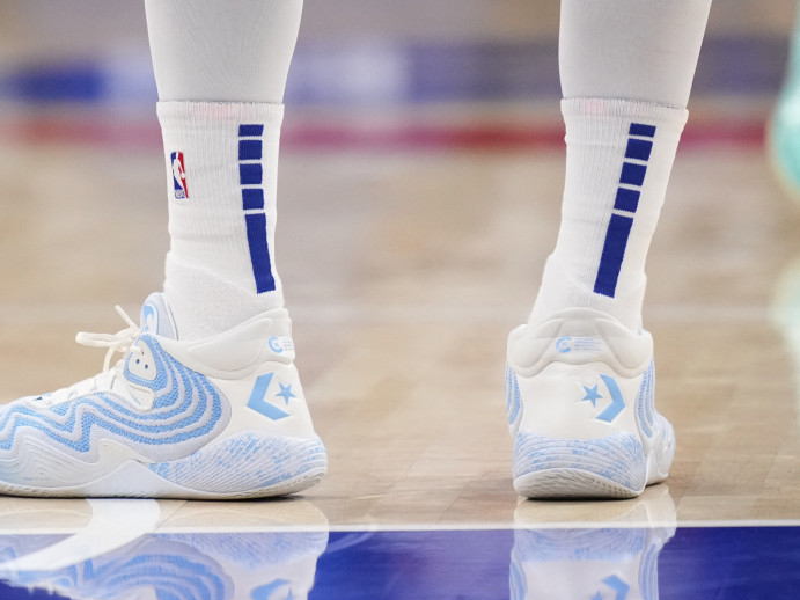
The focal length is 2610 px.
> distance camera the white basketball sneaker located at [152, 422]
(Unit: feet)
About 7.0 feet
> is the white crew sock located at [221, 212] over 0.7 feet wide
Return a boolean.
False
